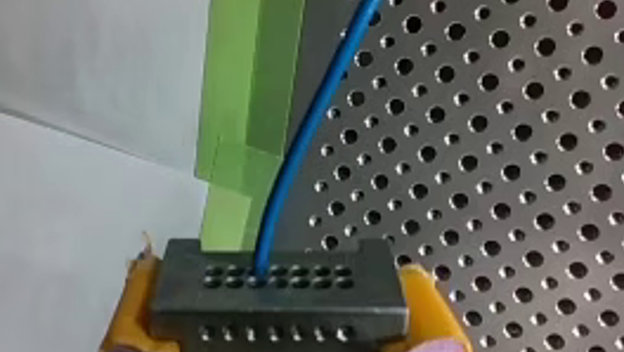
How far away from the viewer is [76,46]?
15.83 inches

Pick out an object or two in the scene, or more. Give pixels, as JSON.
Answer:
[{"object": "dark grey rectangular multi-pin connector", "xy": [277, 291]}, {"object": "thin blue cable", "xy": [343, 69]}]

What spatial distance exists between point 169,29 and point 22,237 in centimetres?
18.4

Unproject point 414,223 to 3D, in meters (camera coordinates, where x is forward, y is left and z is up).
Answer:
(0.374, -0.053, -0.025)

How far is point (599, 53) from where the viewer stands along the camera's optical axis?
32.7 cm

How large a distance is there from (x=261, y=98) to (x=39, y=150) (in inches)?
6.12

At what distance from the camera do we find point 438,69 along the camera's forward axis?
1.133ft

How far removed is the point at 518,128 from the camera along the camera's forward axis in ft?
1.136

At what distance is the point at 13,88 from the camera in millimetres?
427

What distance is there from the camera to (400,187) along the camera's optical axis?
366 millimetres

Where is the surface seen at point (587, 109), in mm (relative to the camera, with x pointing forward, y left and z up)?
(332, -124, 30)

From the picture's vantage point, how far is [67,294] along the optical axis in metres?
0.461

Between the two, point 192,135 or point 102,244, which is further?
point 102,244

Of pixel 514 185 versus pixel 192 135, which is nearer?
pixel 514 185

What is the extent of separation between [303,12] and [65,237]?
215 millimetres

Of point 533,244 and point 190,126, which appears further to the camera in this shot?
point 190,126

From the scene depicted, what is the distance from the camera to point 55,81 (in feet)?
1.359

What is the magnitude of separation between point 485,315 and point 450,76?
12.4cm
